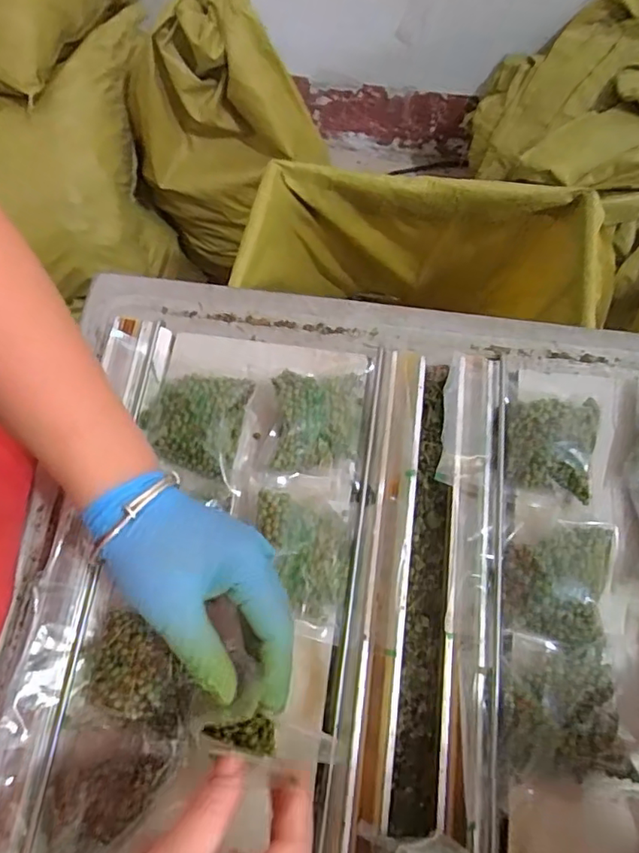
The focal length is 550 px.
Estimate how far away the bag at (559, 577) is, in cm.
39.1
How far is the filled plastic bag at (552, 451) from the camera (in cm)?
42.0
